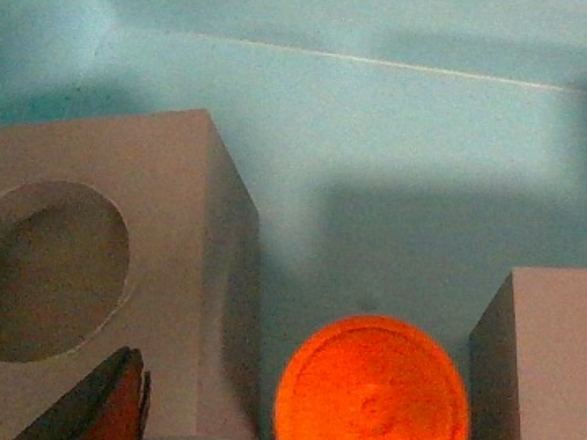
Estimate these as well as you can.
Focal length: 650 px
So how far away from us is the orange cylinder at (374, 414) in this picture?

15.9 centimetres

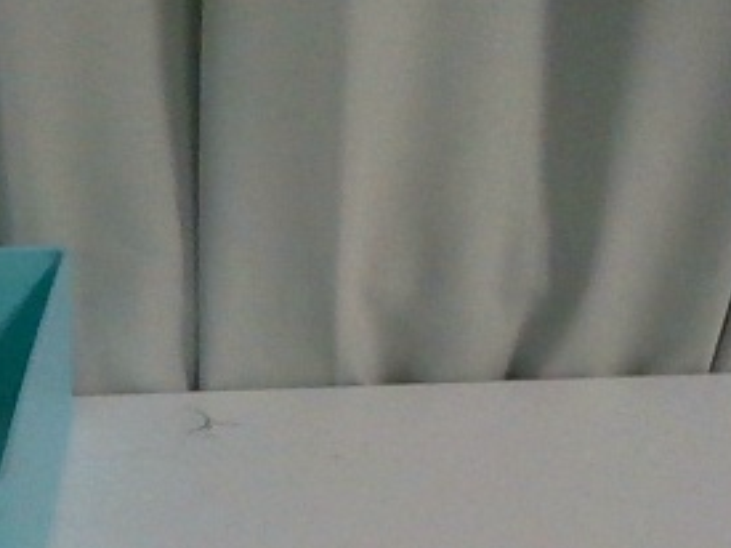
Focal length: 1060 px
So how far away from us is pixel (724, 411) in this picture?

65.3 centimetres

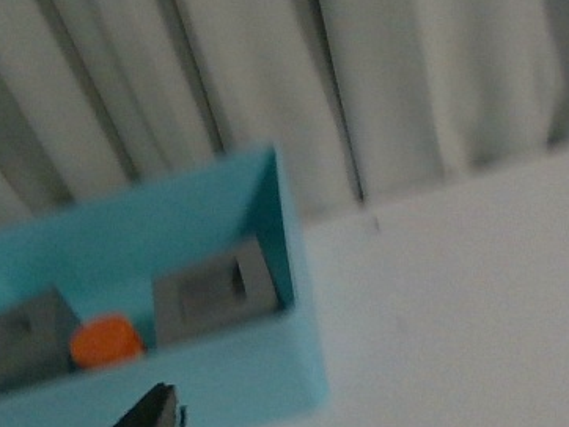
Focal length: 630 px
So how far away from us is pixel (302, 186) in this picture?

62.0 centimetres

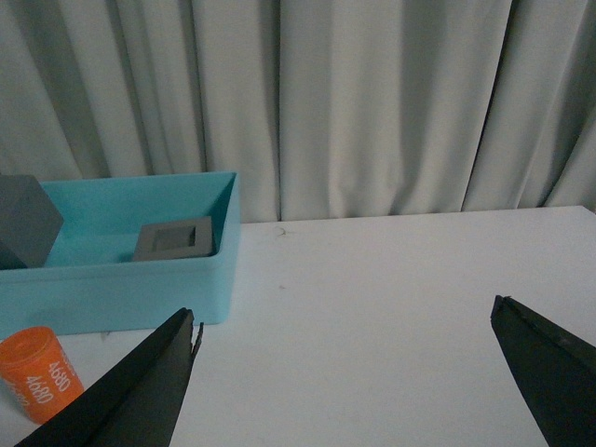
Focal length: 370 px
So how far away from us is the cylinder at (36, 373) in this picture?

31.2 centimetres

